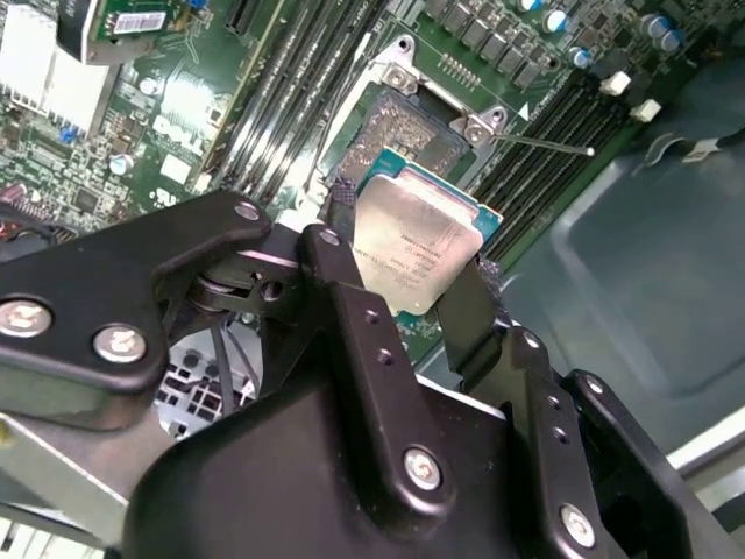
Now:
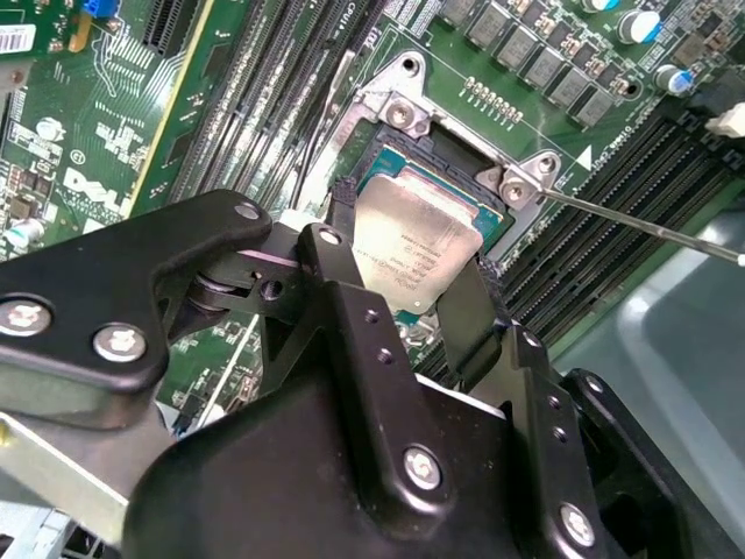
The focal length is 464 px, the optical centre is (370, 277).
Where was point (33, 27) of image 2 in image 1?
[164, 14]
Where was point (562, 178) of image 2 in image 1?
[509, 126]
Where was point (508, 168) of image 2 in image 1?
[470, 117]
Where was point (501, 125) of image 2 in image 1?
[466, 87]
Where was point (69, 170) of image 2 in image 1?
[158, 117]
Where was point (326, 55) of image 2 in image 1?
[348, 36]
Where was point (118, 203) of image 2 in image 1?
[191, 142]
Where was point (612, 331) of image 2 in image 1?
[548, 241]
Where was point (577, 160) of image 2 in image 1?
[519, 113]
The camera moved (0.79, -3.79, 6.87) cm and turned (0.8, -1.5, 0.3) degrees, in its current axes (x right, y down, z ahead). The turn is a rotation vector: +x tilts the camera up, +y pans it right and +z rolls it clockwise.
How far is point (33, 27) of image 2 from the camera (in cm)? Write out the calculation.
Match in image 1: (164, 14)
Lens distortion: small
With the camera's turn undone = (164, 14) rotated by (-0.8, 1.5, -0.3) degrees = (179, 26)
Shift in x = 179 - 33 = 146 px
Pixels from centre = 179 - 370 = -191 px
Depth = (focal length · move right - pixels from centre · move ahead) / shift = (464 · 0.79 - (-191) · 6.87) / 146 = (366.56 - (-1312.17)) / 146 = 1678.73 / 146 = 11.5 cm
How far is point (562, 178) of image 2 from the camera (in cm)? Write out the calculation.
Match in image 1: (509, 126)
Lens distortion: small
With the camera's turn undone = (509, 126) rotated by (-0.8, 1.5, -0.3) degrees = (521, 131)
Shift in y = 131 - 178 = -47 px
Pixels from centre = 131 - 277 = -146 px
Depth = (focal length · move down - pixels from centre · move ahead) / shift = (464 · (-3.79) - (-146) · 6.87) / (-47) = (-1758.56 - (-1003.02)) / (-47) = -755.54 / (-47) = 16.1 cm
